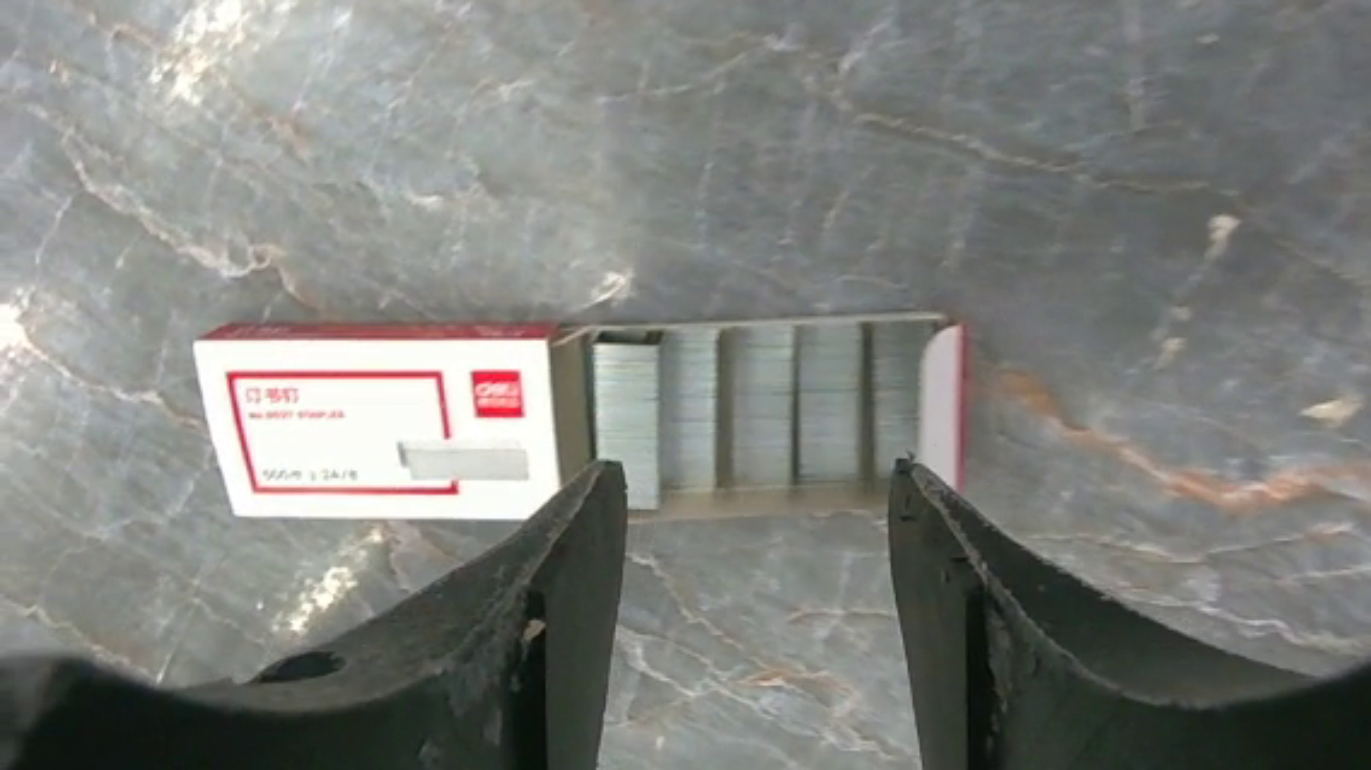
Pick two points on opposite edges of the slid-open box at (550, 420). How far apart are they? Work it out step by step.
True size: about 15.0 cm
Opposite edges: (212, 426), (962, 413)
Size in pixels = sqrt((962 - 212)^2 + (426 - 413)^2) = 750 px
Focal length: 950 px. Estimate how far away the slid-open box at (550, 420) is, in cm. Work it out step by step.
Depth = focal length * true size / size in pixels = 950 * 15.0 / 750 = 19.0 cm
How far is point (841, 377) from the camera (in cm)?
19.2
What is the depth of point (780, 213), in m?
0.180
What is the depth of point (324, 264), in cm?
18.5
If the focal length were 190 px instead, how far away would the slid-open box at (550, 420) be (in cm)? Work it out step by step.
Depth = focal length * true size / size in pixels = 190 * 15.0 / 750 = 3.8 cm
